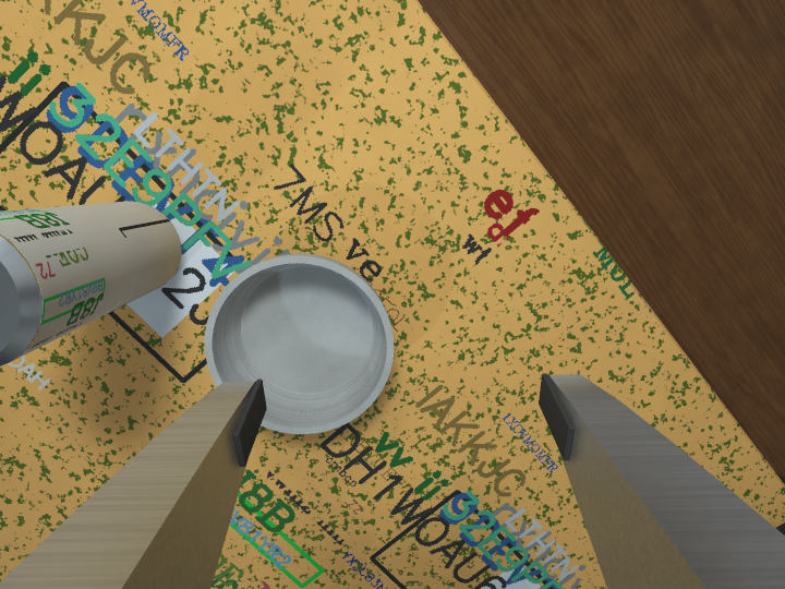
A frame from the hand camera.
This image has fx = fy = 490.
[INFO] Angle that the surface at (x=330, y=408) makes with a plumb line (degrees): 11°
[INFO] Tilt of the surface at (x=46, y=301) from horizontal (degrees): 89°
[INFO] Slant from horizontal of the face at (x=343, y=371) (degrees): 0°
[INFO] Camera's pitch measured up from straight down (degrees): 13°
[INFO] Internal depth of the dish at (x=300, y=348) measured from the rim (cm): 3.2 centimeters
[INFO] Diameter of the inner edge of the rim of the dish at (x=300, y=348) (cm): 9.6 centimeters
